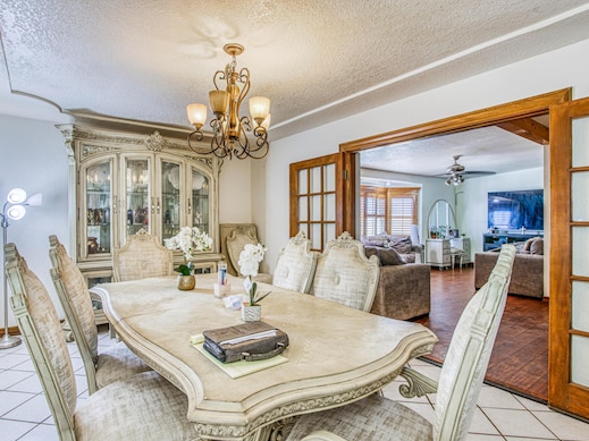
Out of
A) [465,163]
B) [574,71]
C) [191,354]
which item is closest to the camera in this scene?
[191,354]

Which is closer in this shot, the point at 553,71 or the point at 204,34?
the point at 204,34

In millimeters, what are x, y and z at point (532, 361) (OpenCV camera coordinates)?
(2065, 1229, 2998)

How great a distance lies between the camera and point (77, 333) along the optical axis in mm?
1570

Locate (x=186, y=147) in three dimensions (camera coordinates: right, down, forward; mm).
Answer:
(-1386, -926, 4079)

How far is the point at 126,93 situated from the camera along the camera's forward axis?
280 cm

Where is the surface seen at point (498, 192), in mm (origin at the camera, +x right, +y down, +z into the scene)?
(5104, -710, 8619)

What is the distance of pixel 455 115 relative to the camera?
2738 millimetres

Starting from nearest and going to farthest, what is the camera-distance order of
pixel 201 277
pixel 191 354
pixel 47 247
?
pixel 191 354, pixel 201 277, pixel 47 247

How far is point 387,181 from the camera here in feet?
27.4

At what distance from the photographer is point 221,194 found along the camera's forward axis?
4.82 metres

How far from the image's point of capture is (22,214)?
303 centimetres

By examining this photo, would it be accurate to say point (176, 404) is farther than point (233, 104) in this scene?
No

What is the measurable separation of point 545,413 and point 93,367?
2771 mm

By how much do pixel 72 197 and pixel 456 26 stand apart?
3.69 meters

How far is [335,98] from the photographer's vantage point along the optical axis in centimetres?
308

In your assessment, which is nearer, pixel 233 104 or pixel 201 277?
pixel 233 104

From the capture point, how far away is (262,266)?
15.7 ft

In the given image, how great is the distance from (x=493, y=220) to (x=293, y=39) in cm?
840

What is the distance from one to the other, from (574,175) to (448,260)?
6776 mm

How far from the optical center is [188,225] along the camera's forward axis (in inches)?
160

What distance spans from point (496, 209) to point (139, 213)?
8.46 meters

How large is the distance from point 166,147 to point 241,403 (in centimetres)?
361
